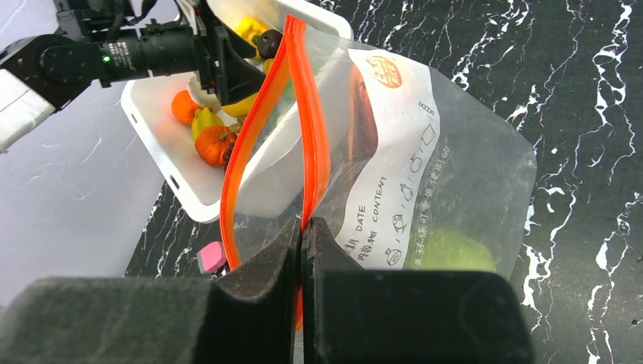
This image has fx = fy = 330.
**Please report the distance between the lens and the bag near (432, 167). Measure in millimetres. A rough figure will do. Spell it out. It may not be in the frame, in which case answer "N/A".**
one hundred ninety-two millimetres

